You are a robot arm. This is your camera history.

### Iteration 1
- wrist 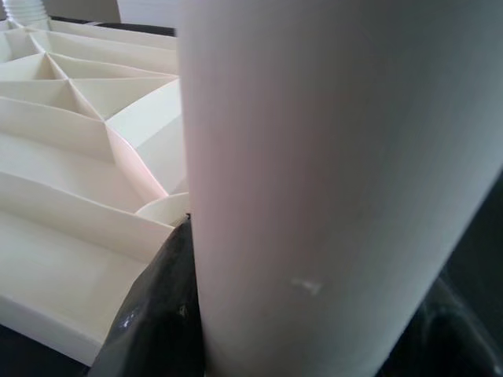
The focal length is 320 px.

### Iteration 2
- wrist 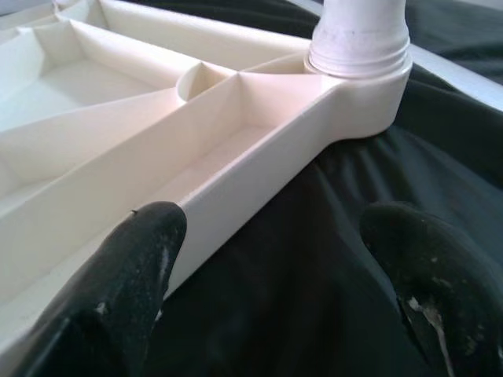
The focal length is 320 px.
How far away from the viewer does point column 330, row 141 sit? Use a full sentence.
Seen from the camera, point column 330, row 141 lies at a depth of 198mm.
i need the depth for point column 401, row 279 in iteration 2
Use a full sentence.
The z-distance from the camera to point column 401, row 279 in iteration 2 is 78mm.
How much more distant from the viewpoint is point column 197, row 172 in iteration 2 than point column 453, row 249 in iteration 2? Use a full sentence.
How much farther point column 197, row 172 in iteration 2 is than point column 453, row 249 in iteration 2 from the camera: 115mm.
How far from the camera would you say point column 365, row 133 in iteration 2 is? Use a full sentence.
The scene depth at point column 365, row 133 in iteration 2 is 198mm.
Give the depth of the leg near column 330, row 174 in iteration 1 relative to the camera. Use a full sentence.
Looking through the camera, the leg near column 330, row 174 in iteration 1 is about 50mm away.
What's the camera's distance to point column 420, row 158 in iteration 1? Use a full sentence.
Point column 420, row 158 in iteration 1 has a depth from the camera of 48mm.
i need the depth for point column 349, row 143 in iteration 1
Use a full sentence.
The distance from the camera to point column 349, row 143 in iteration 1 is 48mm.
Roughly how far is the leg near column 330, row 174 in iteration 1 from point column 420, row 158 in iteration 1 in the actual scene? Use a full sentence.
Between the leg near column 330, row 174 in iteration 1 and point column 420, row 158 in iteration 1, the distance is 14mm.
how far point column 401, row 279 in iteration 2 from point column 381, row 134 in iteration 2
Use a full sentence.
In the real scene, point column 401, row 279 in iteration 2 and point column 381, row 134 in iteration 2 are separated by 165mm, point to point.
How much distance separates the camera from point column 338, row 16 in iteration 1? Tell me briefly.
Point column 338, row 16 in iteration 1 sits 40mm from the camera.
